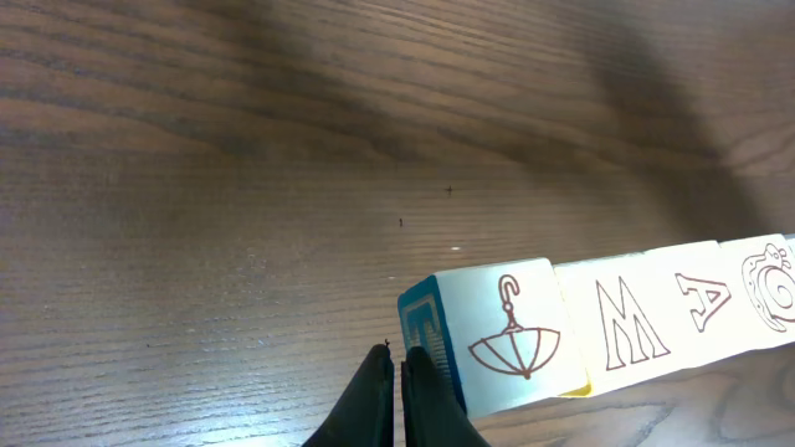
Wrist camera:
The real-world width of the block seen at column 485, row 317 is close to 0.033 metres.
